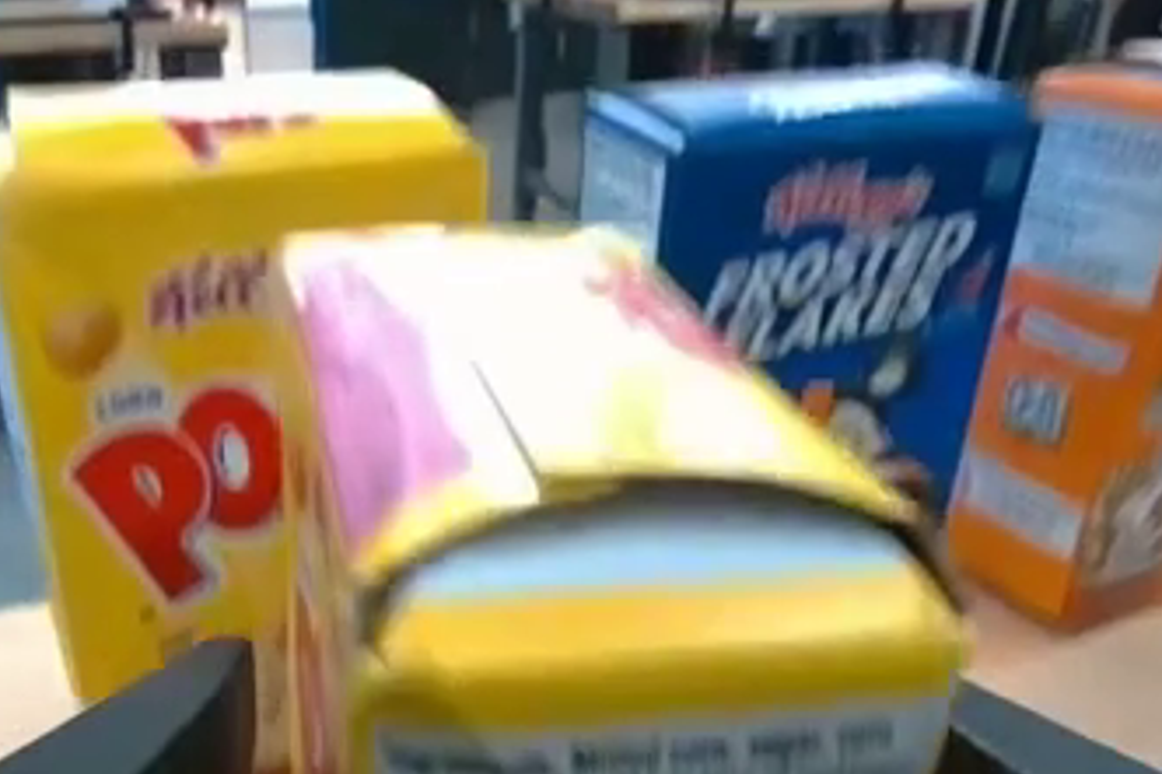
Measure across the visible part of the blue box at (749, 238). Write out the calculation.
Physical span ~ 8.0 cm
Opposite edges: (584, 197), (995, 300)
Apparent span = sqrt((995 - 584)**2 + (300 - 197)**2) = 424 px
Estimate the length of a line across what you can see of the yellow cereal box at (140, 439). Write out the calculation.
Physical span ~ 9.7 cm
Opposite edges: (66, 658), (263, 78)
Apparent span = sqrt((263 - 66)**2 + (658 - 78)**2) = 613 px
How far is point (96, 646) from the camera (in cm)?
18.4
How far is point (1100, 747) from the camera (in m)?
0.081
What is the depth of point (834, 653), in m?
0.063
